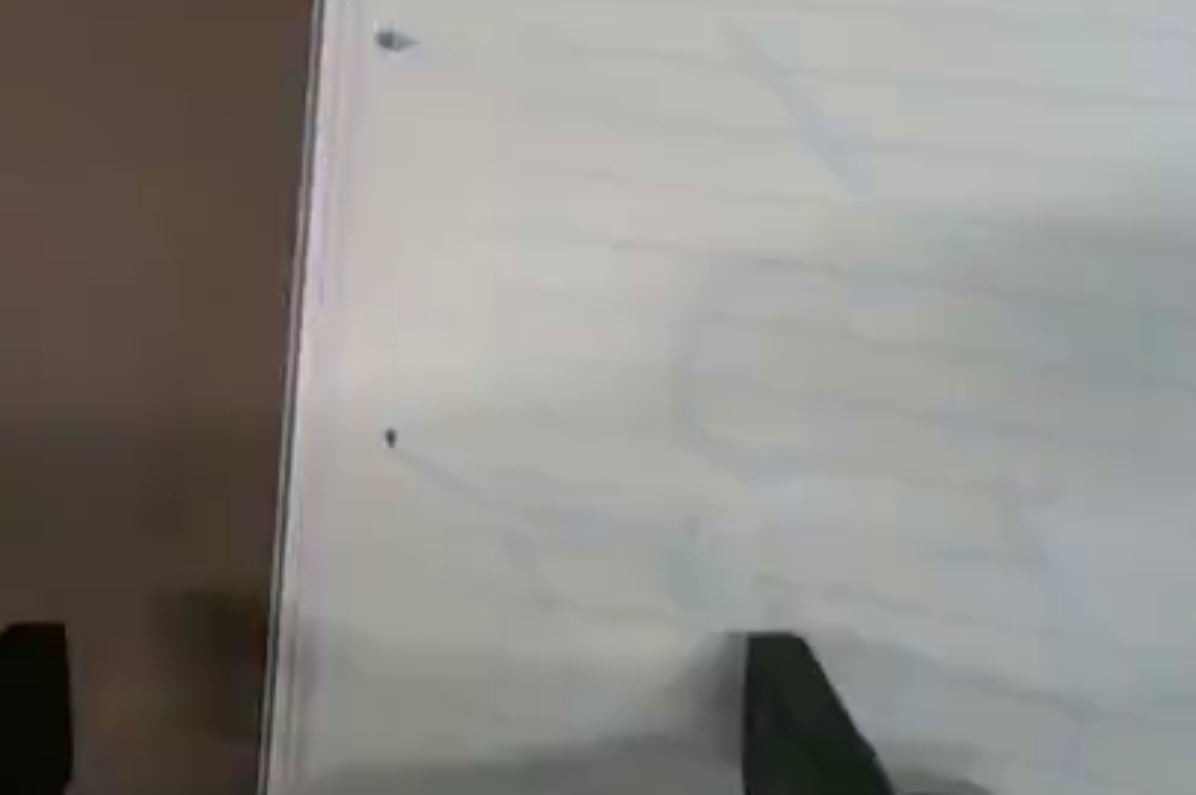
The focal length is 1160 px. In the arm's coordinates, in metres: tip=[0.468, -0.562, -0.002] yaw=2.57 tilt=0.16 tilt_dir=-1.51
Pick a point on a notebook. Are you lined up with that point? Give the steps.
Notebook: at (856, 289)
Spot straight below the gripper: (413, 647)
Offset right in the picture ≈ 0.058 m
Offset up in the picture ≈ 0.048 m
Picture right, in the arm's axes = (cos(yaw), sin(yaw)) = (cos(2.57), sin(2.57)) = (-0.841, 0.541)
Picture up, in the arm's axes = (-sin(yaw), cos(yaw)) = (-0.541, -0.841)
Move = offset right × picture right + offset up × picture up = 0.058 × (-0.841, 0.541) + 0.048 × (-0.541, -0.841) = (-0.075, -0.009) m
Target = tip + move = (0.468, -0.562) + (-0.075, -0.009) = (0.393, -0.571) m
Distance to move = √((-0.075)² + (-0.009)²) = 0.076 m
Lined up (within 0.02 m)? 0.076 ≥ 0.02, so no
